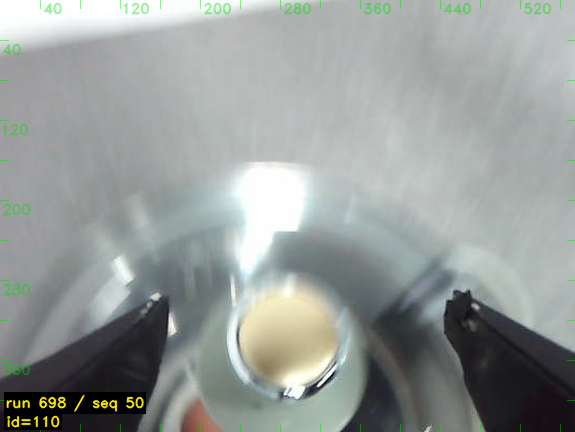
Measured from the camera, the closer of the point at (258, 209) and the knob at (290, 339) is the knob at (290, 339).
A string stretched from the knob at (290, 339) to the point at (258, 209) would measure 115mm.
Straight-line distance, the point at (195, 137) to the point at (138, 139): 56mm.
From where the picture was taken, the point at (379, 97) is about 576mm away.
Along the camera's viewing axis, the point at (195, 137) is 505mm out.
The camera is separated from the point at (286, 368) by 177mm.
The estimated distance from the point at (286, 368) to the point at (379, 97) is 459mm.
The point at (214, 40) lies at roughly 601mm from the camera.
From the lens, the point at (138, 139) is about 495mm away.
